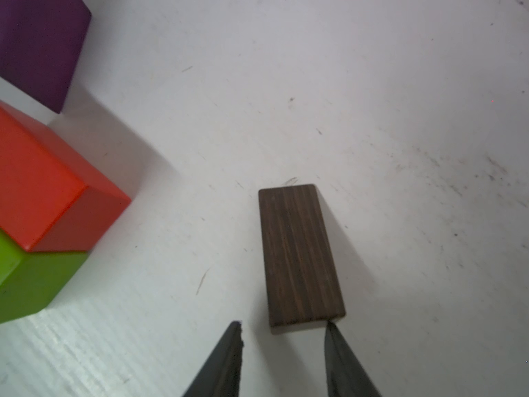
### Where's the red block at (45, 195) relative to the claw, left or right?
Left

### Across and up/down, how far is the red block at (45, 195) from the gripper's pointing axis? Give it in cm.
8.4cm left, 5.4cm up

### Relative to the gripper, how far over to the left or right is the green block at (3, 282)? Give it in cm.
9.3cm left

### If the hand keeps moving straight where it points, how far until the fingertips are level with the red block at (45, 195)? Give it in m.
0.012m

